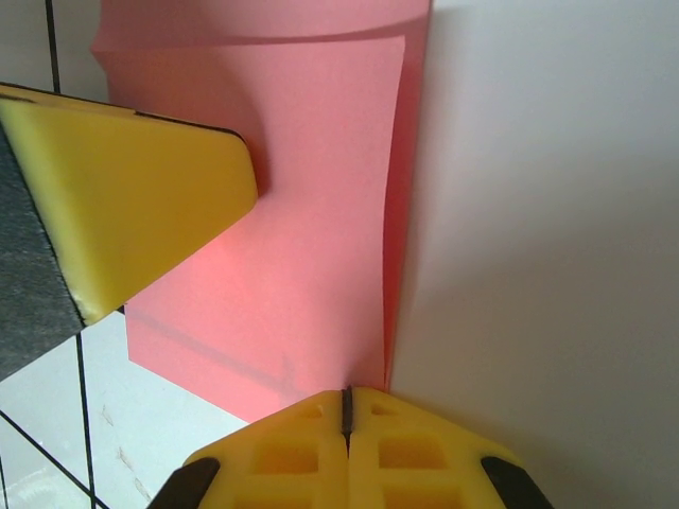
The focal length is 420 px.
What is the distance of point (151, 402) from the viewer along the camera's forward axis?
0.464ft

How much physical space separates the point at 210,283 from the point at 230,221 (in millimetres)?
33

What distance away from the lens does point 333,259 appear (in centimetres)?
9.0

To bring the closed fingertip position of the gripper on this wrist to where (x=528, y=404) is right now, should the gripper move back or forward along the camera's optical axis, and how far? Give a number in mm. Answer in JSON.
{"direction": "back", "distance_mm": 18}

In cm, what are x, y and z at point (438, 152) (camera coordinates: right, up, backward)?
(1.8, 1.9, -7.4)

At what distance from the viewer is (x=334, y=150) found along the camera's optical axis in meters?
0.085

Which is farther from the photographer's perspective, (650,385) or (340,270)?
(340,270)

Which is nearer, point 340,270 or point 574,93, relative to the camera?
point 574,93

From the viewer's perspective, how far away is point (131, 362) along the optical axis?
5.65 inches

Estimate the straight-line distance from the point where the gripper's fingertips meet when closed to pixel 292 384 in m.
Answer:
0.018

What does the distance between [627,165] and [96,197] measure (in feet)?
0.260

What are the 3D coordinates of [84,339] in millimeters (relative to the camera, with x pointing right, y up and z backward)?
(-97, -31, -158)

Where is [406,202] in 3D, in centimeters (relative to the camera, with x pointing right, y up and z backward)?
(1.3, 1.1, -7.9)

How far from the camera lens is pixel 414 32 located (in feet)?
0.237

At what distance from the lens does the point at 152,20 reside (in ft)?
0.344

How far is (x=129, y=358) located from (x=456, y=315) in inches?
4.57

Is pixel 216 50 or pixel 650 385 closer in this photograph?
pixel 650 385

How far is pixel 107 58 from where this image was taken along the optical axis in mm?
117

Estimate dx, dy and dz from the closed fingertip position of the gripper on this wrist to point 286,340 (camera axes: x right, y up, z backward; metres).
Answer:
(-0.015, 0.015, -0.009)

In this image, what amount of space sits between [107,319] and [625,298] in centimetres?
15.0

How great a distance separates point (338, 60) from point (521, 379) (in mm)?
68

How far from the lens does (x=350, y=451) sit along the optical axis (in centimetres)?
6.5

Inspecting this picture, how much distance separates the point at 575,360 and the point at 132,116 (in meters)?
0.088

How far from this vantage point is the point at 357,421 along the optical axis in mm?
75

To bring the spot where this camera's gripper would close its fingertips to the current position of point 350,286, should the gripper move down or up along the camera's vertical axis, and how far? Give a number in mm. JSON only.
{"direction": "up", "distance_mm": 29}
